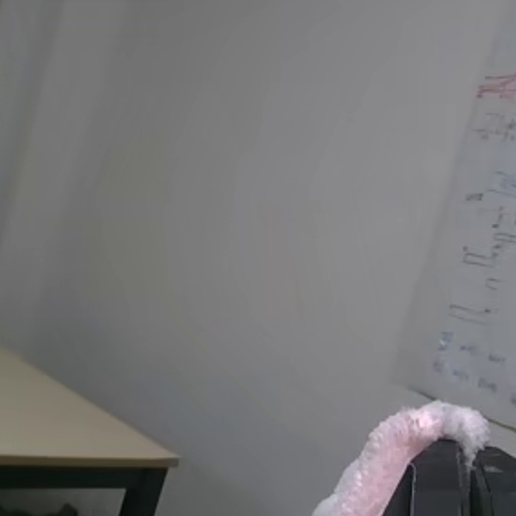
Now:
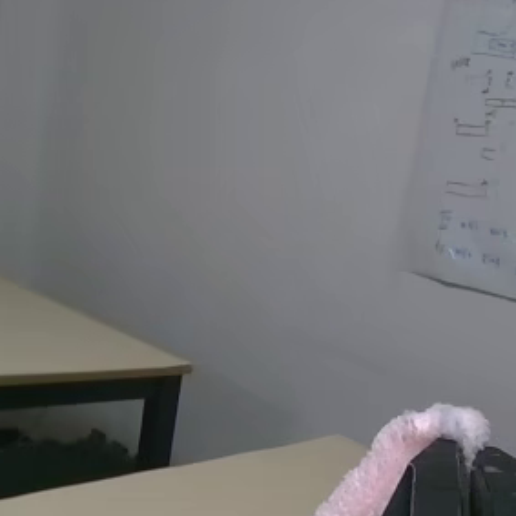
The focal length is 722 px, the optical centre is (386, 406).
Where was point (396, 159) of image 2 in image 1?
[403, 278]
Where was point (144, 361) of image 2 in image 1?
[131, 451]
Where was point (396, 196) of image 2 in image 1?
[399, 312]
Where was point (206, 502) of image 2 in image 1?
out of view
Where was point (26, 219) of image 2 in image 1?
[31, 289]
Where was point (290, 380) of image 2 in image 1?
[274, 479]
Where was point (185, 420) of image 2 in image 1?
[161, 506]
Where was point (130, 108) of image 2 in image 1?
[150, 198]
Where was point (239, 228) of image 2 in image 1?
[242, 324]
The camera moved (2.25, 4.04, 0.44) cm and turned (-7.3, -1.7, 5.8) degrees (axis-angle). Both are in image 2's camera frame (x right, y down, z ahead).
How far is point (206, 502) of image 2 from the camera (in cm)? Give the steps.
Match in image 1: out of view, so can't triangulate
Depth by eye ≈ 88.7 cm
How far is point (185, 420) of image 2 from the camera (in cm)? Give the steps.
Match in image 1: (161, 506)
Lens distortion: small
Without the rotation = (161, 506) rotated by (7.3, 1.7, -5.8) degrees = (193, 434)
Disparity in y = 434 - 420 = 14 px
Pixels from centre = 434 - 406 = 28 px
Depth = (focal length * move down - pixels from centre * move ahead) / disparity = (722 * 4.04 - 28 * 0.44) / 14 = (2916.88 - 12.32) / 14 = 2904.56 / 14 = 207.5 cm
